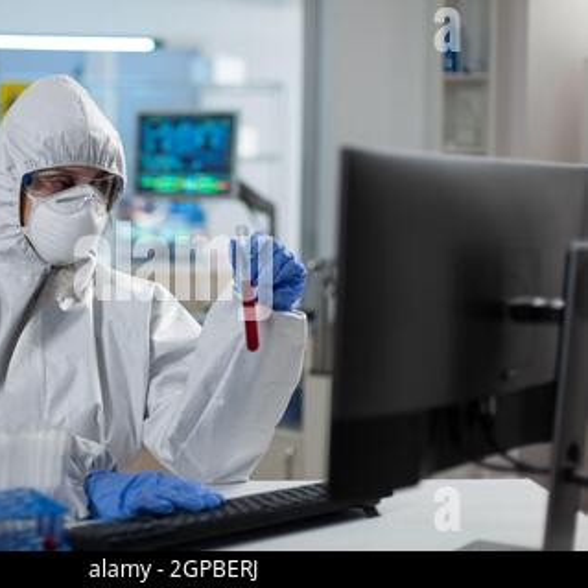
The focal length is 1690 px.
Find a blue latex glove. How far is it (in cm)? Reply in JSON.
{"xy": [144, 494], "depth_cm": 242.3}
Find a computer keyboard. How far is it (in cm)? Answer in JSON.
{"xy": [214, 520], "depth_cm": 236.3}
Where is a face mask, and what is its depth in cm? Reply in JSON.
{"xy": [67, 223], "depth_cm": 282.4}
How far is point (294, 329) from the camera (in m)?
2.691
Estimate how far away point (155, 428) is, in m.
2.825
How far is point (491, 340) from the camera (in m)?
2.199
